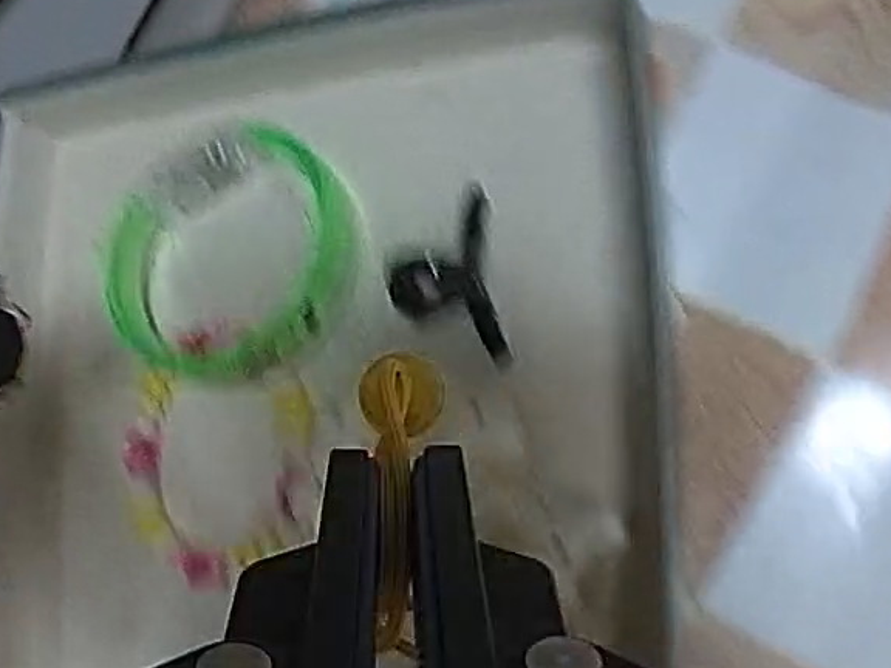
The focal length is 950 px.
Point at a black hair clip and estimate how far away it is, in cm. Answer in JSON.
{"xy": [423, 283], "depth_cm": 24.3}
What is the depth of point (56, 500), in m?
0.289
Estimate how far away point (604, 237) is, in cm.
24.1
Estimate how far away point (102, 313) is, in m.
0.299
